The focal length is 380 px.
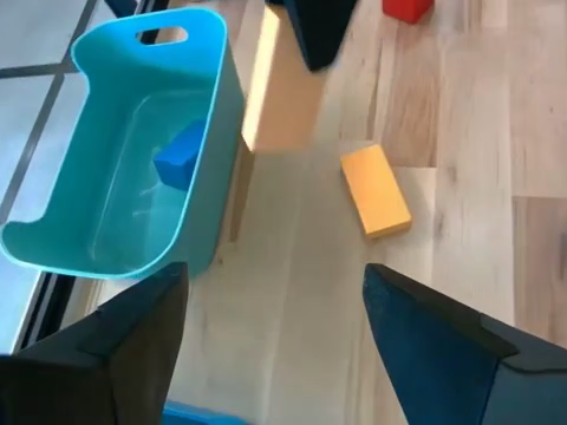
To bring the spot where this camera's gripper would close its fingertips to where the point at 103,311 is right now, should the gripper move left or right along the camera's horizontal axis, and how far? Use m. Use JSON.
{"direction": "left", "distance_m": 0.035}

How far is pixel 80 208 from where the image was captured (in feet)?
1.007

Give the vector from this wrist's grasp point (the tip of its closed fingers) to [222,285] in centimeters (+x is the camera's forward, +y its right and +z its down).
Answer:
(16.7, -4.5, 3.3)

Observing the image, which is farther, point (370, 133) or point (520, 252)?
point (370, 133)

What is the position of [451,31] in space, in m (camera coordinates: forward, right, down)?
(0.308, 0.129, -0.140)

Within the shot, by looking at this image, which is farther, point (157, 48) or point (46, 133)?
point (46, 133)

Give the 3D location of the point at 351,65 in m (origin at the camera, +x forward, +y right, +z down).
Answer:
(0.320, 0.055, -0.120)

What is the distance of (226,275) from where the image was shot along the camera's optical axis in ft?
0.916

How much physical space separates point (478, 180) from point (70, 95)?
75.28 inches

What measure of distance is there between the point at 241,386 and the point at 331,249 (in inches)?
4.29

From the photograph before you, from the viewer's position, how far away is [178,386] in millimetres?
258

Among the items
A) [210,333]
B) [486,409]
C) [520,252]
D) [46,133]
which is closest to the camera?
[486,409]

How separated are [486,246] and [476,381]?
0.659ft

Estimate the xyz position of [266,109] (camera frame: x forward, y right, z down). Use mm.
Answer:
(164, -8, -44)

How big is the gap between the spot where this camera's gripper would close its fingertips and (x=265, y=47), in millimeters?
97

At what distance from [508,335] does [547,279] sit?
0.196 meters

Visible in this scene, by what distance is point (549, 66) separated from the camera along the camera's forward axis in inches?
10.95

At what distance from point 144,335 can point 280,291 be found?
0.655ft

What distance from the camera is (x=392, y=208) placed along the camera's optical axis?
0.253m

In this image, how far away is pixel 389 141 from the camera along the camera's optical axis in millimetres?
287

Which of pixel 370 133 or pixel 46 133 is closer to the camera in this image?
pixel 370 133

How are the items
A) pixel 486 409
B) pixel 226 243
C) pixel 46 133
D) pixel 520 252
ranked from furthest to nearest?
pixel 46 133
pixel 226 243
pixel 520 252
pixel 486 409

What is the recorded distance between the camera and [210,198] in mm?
257

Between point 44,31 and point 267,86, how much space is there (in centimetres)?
243.5

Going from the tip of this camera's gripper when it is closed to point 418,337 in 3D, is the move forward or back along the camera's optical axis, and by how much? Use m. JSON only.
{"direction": "back", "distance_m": 0.028}

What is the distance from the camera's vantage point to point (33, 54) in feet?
6.319

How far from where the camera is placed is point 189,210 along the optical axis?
0.220 metres
